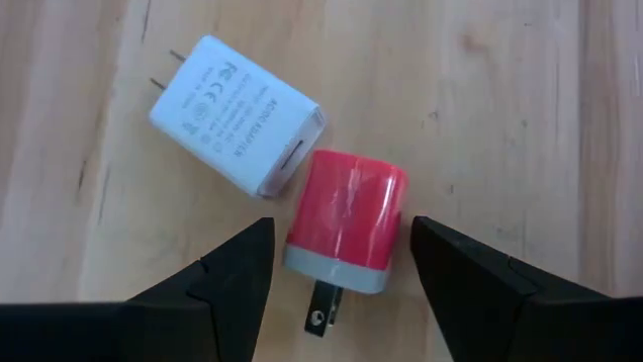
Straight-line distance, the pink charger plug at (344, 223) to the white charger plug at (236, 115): two inches.
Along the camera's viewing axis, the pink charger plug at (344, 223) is three inches out.
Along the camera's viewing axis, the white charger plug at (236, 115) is four inches out.
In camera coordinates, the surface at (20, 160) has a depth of six inches.
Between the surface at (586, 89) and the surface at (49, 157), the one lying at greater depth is the surface at (49, 157).
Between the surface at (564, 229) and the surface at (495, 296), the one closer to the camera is the surface at (495, 296).
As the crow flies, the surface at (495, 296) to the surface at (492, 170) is two inches.
